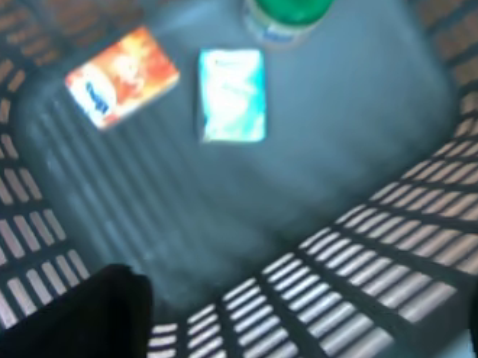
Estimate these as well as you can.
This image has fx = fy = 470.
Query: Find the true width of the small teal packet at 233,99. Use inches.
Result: Roughly 2in.
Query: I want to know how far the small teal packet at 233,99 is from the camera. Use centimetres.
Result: It's 39cm away.
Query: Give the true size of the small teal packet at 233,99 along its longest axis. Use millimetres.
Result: Probably 76mm.
